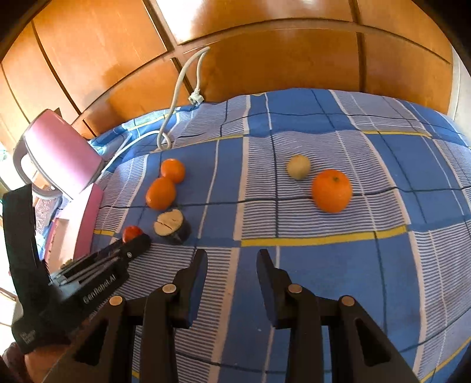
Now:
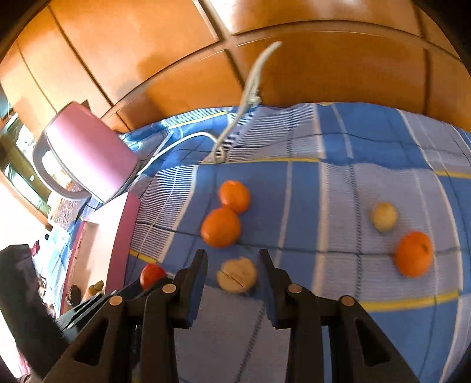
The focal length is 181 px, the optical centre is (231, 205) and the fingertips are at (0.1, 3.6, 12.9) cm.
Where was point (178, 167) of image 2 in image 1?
[133, 159]
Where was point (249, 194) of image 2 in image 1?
[184, 167]
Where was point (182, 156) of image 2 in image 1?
[137, 150]
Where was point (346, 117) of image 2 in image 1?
[271, 101]
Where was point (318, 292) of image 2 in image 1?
[238, 232]
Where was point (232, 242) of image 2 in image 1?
[169, 204]
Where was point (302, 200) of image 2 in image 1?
[227, 167]
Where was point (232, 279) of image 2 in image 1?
[165, 225]
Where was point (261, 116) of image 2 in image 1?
[202, 111]
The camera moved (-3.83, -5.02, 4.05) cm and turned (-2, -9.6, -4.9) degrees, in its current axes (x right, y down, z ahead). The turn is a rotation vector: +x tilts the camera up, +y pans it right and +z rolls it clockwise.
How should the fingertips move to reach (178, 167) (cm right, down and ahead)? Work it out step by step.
Same point in image 1: (133, 159)
Lens distortion: too large to triangulate
Depth by eye ≈ 27.8 cm
Right of the camera ≈ -8.6 cm
Down from the camera ≈ -6.1 cm
From the fingertips = (right, down, depth) − fingertips = (-8.6, -6.1, 27.8) − (0.1, 3.6, 12.9) = (-8.7, -9.7, 14.9) cm
Is that point where the fingertips would close? no
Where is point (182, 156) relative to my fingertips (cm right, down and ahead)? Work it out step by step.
Same point in image 1: (137, 150)
Lens distortion: too large to triangulate
Depth by eye ≈ 29.7 cm
Right of the camera ≈ -8.5 cm
Down from the camera ≈ -8.4 cm
From the fingertips = (right, down, depth) − fingertips = (-8.5, -8.4, 29.7) − (0.1, 3.6, 12.9) = (-8.6, -12.0, 16.8) cm
Is that point where the fingertips would close? no
